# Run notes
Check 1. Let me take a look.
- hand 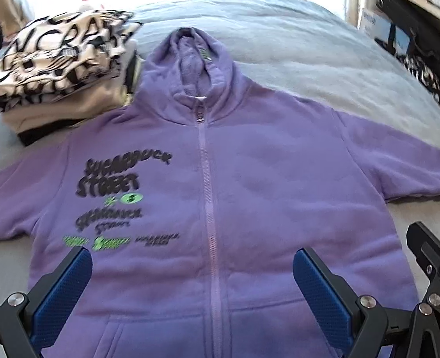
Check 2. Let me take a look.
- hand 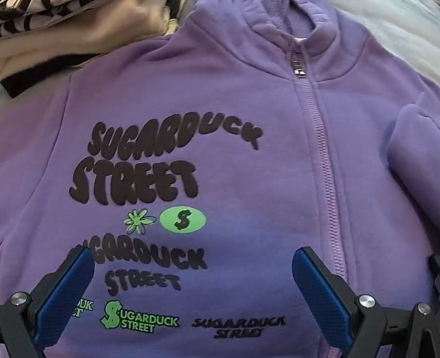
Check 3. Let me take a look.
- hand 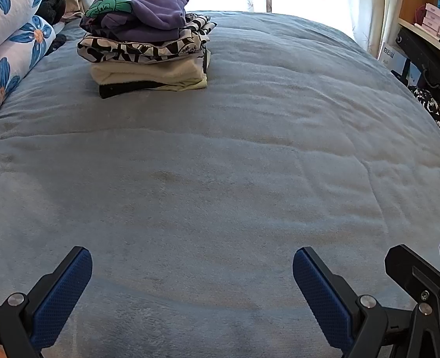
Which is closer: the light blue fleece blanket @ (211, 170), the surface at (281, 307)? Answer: the surface at (281, 307)
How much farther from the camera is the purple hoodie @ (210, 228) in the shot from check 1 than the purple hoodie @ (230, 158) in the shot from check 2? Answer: 10 centimeters
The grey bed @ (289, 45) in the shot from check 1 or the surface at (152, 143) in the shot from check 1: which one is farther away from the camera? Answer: the grey bed @ (289, 45) in the shot from check 1
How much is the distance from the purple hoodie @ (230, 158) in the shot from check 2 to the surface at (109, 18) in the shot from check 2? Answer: 18 centimeters
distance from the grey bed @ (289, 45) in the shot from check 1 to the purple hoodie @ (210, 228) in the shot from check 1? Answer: 51 centimeters
